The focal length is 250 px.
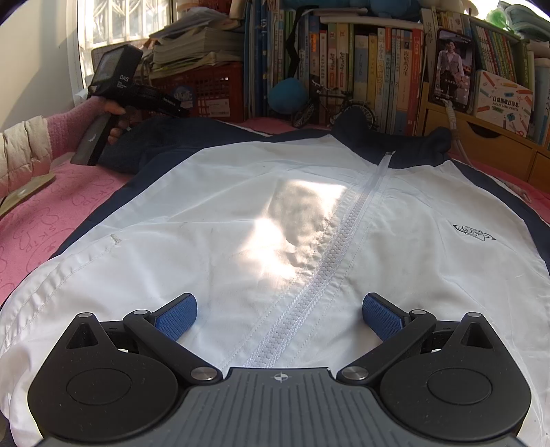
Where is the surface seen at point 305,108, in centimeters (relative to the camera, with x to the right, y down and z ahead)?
(4.6, -24.3, 45.1)

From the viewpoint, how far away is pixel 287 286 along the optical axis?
0.502ft

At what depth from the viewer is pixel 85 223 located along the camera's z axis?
0.190m

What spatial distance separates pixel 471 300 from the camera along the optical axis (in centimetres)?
12.5

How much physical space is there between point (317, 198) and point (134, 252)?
141 millimetres

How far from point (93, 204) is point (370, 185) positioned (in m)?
0.321

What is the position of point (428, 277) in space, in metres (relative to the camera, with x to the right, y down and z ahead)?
(0.092, 0.025, 0.142)

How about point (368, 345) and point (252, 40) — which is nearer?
point (368, 345)

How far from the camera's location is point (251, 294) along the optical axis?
0.148m

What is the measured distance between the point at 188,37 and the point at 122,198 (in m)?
0.424

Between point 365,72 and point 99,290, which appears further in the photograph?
point 365,72

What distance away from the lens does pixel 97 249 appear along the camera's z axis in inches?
6.01

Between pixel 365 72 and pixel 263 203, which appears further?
pixel 365 72

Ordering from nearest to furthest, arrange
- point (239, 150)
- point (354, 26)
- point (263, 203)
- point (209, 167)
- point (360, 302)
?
point (360, 302)
point (263, 203)
point (209, 167)
point (239, 150)
point (354, 26)

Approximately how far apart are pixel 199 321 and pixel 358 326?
0.085 meters

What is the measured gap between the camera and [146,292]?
0.448 ft

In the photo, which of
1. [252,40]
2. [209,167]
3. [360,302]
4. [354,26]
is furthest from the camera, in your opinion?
[252,40]

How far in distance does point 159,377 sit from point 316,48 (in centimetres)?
54.3

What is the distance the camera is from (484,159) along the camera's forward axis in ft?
1.113

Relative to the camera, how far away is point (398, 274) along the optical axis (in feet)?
0.488

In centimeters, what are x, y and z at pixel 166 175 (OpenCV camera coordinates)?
(-11.9, -6.3, 24.4)

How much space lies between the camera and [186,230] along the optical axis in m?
0.181

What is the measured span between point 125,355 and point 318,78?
0.532m
